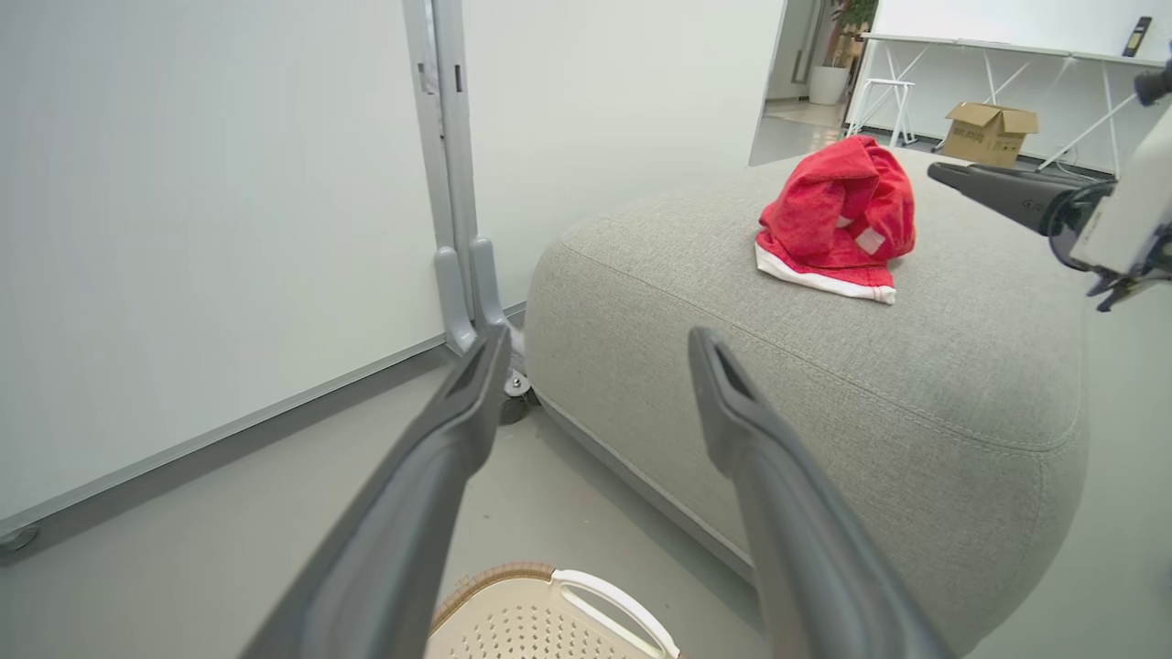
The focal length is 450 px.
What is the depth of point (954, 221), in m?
0.560
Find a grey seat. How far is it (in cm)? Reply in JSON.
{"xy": [926, 387], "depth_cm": 32.9}
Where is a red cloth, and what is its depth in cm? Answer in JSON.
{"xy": [840, 227], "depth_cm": 43.6}
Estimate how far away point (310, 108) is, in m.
0.522
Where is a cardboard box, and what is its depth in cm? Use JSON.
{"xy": [991, 129], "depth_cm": 281.4}
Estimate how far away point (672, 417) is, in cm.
44.4
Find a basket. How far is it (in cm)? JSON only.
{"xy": [515, 616], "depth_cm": 40.0}
